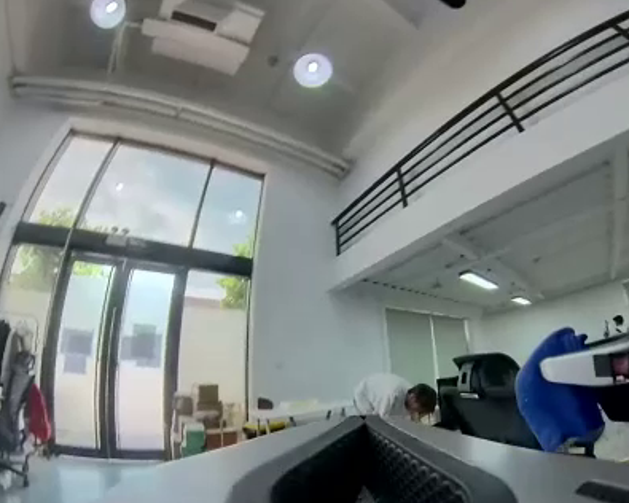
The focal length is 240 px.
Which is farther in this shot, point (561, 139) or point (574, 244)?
point (574, 244)

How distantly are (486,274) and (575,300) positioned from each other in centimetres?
347.7

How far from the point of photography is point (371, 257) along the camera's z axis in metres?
3.018

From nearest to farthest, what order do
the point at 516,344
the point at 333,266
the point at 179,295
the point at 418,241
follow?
1. the point at 418,241
2. the point at 179,295
3. the point at 333,266
4. the point at 516,344

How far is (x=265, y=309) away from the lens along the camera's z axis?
3207 mm

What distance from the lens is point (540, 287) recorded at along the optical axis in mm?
4090

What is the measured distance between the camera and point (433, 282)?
4.188 m

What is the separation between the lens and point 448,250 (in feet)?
9.882

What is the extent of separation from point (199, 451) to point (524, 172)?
11.426 feet

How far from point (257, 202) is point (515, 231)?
3.904 m

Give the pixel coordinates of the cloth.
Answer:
(564, 390)

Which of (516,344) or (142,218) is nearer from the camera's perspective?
(142,218)

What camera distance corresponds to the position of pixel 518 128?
1691mm

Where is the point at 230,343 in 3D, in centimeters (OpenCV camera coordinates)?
(-116.6, 118.7, 307.2)

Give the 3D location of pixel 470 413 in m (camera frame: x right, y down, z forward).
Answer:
(0.642, 0.670, 0.727)

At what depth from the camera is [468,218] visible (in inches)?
79.17

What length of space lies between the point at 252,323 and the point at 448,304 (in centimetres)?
463.7

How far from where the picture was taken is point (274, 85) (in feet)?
13.139
